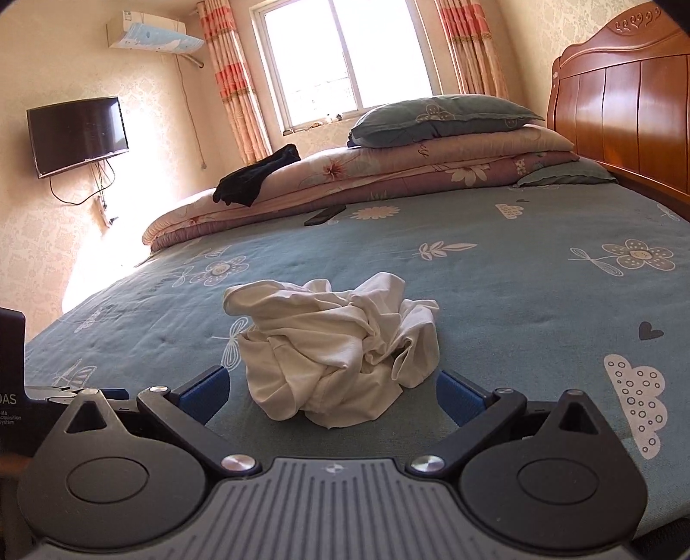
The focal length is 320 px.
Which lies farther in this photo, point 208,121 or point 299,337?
point 208,121

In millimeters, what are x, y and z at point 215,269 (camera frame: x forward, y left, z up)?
(816, 318, 70)

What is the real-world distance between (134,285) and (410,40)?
266.7 centimetres

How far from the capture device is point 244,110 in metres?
2.381

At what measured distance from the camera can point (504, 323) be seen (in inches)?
13.80

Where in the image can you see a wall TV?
(78, 136)

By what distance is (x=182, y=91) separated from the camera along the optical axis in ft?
7.207

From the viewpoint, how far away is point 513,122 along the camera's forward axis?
884 mm

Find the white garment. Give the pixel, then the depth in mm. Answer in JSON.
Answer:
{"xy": [332, 353], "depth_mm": 287}

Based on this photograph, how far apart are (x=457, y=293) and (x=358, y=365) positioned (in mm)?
233

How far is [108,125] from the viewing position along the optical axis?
1445mm

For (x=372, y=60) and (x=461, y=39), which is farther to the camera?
(x=372, y=60)

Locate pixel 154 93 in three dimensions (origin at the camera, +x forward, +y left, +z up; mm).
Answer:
(1892, 1450, 1631)

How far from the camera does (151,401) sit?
0.252 ft

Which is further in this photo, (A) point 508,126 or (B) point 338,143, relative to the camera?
(B) point 338,143

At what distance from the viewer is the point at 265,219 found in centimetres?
122.6

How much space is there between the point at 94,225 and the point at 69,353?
1.366 meters

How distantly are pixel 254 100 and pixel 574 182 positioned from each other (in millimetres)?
2538

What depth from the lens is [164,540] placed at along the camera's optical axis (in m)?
0.034
